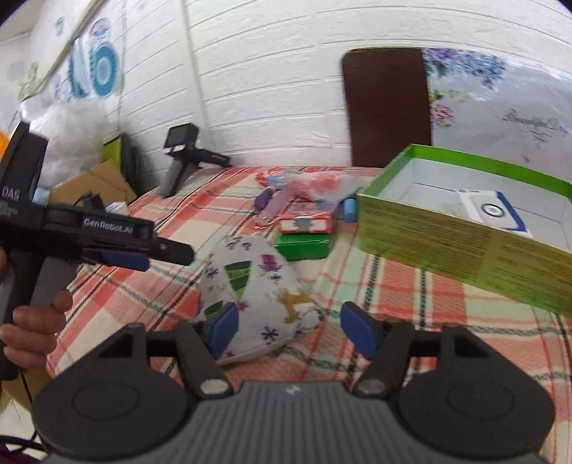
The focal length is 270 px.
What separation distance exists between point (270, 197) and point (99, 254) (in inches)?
10.88

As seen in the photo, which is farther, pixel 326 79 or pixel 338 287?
pixel 326 79

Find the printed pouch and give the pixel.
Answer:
(256,286)

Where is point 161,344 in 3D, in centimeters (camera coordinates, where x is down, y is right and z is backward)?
(3.4, -4.6, -8.0)

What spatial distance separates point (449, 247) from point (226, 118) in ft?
1.944

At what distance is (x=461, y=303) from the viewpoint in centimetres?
19.8

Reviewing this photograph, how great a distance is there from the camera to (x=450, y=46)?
1.068 ft

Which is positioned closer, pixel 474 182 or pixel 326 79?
pixel 474 182

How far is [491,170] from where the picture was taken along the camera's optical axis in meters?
0.289

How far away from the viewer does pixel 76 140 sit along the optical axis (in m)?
0.543

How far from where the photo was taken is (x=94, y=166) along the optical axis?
1.912 ft

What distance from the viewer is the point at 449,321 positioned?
0.613 ft

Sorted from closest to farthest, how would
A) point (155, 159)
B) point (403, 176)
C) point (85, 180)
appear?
point (403, 176)
point (85, 180)
point (155, 159)

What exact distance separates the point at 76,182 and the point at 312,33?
68.0cm

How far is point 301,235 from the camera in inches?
11.40

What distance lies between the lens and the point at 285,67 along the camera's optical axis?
0.477 meters

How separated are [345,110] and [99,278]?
54.0cm

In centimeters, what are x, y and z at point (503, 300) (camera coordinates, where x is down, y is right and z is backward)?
(5.0, 19.5, -18.6)
